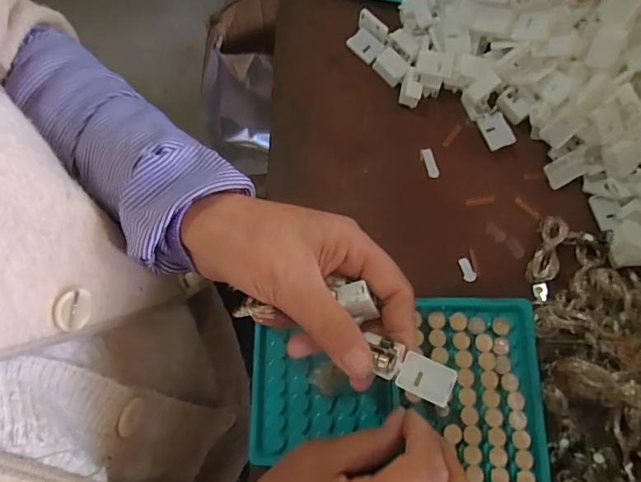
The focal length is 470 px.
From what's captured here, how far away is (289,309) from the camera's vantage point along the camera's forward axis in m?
0.246

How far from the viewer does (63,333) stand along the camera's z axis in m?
0.243

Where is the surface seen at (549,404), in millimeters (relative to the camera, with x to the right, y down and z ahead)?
(144, 103, 299)

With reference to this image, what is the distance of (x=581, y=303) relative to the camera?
0.326 m

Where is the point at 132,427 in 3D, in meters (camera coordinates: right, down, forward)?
(-0.122, 0.121, 0.306)

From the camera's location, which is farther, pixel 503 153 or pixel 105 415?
pixel 503 153

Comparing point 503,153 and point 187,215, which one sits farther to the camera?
point 503,153

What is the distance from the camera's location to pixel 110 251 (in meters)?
0.265

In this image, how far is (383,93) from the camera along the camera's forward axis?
0.376 metres

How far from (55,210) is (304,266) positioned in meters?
0.126

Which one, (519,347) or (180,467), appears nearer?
(519,347)

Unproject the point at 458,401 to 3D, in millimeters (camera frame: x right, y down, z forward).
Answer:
(87, 102, 300)

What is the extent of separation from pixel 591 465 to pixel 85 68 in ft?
1.361

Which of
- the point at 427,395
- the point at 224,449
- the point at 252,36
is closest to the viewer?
the point at 427,395

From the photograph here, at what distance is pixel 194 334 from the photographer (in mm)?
373

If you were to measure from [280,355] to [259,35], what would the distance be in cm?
80.4

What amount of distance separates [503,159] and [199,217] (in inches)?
9.50

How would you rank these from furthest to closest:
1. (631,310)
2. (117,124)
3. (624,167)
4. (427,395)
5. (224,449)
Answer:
(224,449) → (624,167) → (631,310) → (117,124) → (427,395)

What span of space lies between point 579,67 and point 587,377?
0.716 ft

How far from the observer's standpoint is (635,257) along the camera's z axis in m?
0.321

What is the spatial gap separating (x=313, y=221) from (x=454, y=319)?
12.3 centimetres

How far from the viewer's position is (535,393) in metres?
0.302

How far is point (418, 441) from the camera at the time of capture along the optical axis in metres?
0.244
